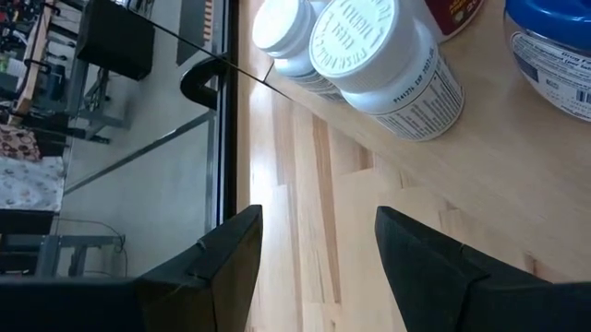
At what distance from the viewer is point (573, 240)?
140 millimetres

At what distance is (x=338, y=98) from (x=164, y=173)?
2312mm

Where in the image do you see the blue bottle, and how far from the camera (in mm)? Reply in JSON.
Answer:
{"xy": [554, 46], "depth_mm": 100}

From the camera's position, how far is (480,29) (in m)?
0.182

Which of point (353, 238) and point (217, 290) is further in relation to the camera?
point (353, 238)

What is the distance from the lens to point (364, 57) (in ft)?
0.397

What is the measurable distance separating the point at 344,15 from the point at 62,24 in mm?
3778

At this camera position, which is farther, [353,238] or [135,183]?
[135,183]

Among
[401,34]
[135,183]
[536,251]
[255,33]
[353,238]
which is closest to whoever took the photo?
[401,34]

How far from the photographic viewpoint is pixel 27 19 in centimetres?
278.4

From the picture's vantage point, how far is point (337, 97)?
0.228m

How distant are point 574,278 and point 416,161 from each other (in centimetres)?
9.5

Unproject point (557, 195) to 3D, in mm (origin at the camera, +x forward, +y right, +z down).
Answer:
(146, 128, 14)

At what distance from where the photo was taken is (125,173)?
2814 millimetres

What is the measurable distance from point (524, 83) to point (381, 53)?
0.101 metres

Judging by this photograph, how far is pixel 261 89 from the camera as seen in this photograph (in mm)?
388

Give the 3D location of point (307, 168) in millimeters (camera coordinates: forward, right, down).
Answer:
(314, 11, 0)

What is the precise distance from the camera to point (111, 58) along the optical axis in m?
2.683
